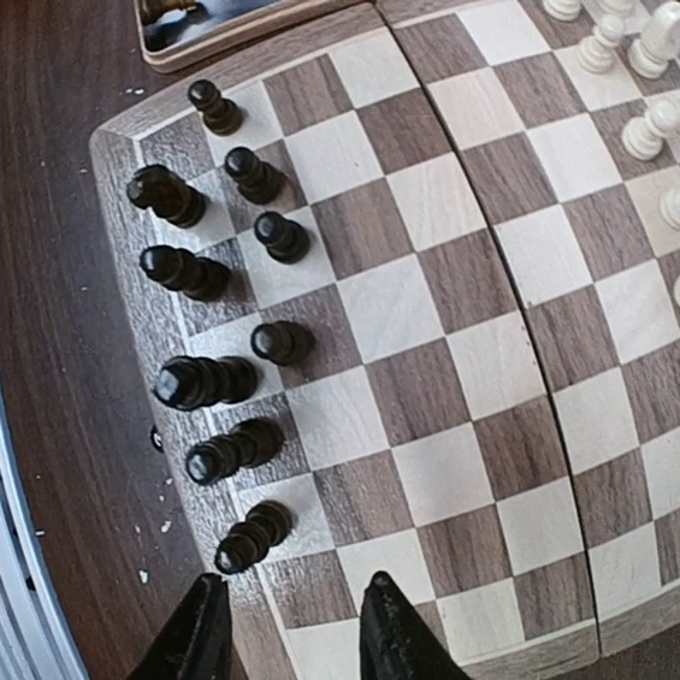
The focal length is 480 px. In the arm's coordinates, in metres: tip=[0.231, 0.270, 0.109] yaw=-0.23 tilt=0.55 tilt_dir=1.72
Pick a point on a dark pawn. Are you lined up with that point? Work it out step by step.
Dark pawn: at (265, 527)
Where the gripper would land: (341, 508)
Error right in the picture ≈ -0.025 m
Error up in the picture ≈ -0.005 m
Picture right, in the arm's axes = (cos(yaw), sin(yaw)) = (cos(-0.23), sin(-0.23)) = (0.974, -0.228)
Picture up, in the arm's axes = (-sin(yaw), cos(yaw)) = (0.228, 0.974)
Move = error right × picture right + error up × picture up = -0.025 × (0.974, -0.228) + (-0.005) × (0.228, 0.974) = (-0.025, 0.001) m
New position = tip + move = (0.231, 0.270) + (-0.025, 0.001) = (0.206, 0.271) m
Length of the move = √((-0.025)² + 0.001²) = 0.025 m
Lined up (within 0.02 m)? 0.025 ≥ 0.02, so no
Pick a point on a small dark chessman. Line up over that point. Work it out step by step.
Small dark chessman: at (157, 190)
Where the gripper would land: (341, 508)
Error right in the picture ≈ -0.053 m
Error up in the picture ≈ 0.110 m
Picture right, in the arm's axes = (cos(yaw), sin(yaw)) = (cos(-0.23), sin(-0.23)) = (0.974, -0.228)
Picture up, in the arm's axes = (-sin(yaw), cos(yaw)) = (0.228, 0.974)
Move = error right × picture right + error up × picture up = -0.053 × (0.974, -0.228) + 0.110 × (0.228, 0.974) = (-0.027, 0.119) m
New position = tip + move = (0.231, 0.270) + (-0.027, 0.119) = (0.204, 0.389) m
Length of the move = √((-0.027)² + 0.119²) = 0.122 m
Lined up already (within 0.02 m)? 0.122 ≥ 0.02, so no
